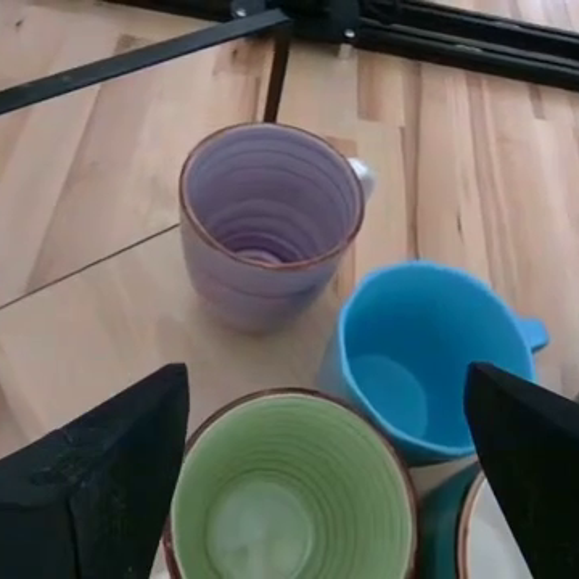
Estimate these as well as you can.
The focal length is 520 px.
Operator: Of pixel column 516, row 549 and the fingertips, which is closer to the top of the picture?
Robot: The fingertips
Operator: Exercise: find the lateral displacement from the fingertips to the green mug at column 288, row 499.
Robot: Left 0.8 cm
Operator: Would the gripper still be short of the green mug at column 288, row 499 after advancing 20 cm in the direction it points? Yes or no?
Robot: No
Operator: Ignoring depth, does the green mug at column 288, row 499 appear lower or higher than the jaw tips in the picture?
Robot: Lower
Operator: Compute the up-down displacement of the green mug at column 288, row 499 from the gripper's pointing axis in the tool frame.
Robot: Down 14.3 cm
